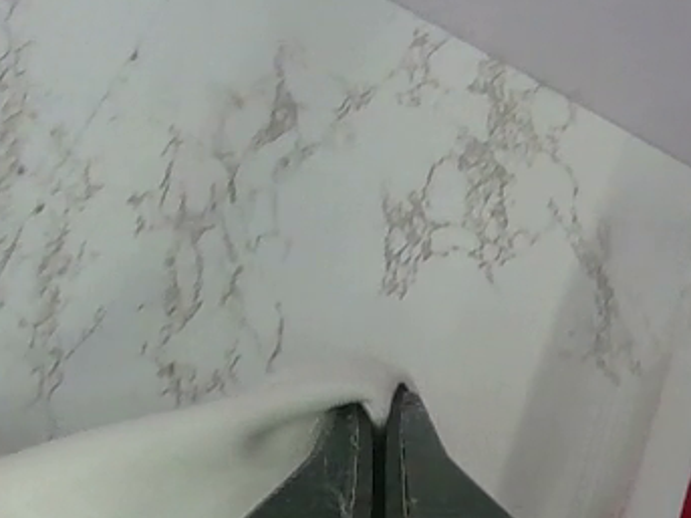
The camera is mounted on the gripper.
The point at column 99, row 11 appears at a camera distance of 14.5in.
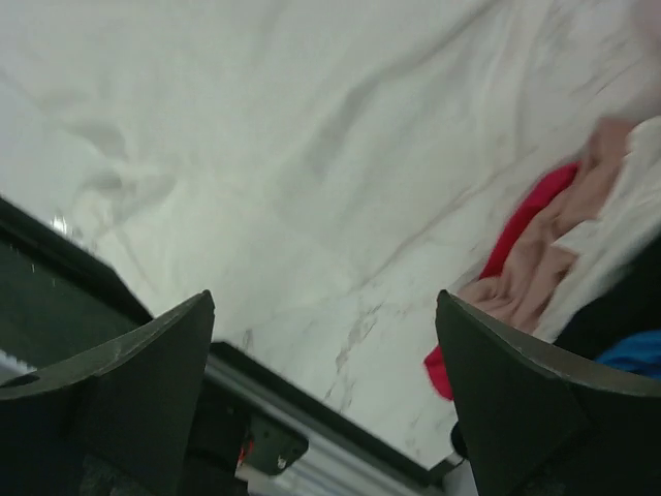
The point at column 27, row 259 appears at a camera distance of 14.0in.
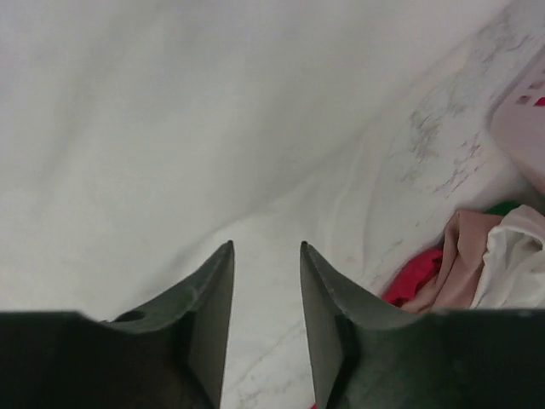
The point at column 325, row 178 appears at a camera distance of 8.1in.
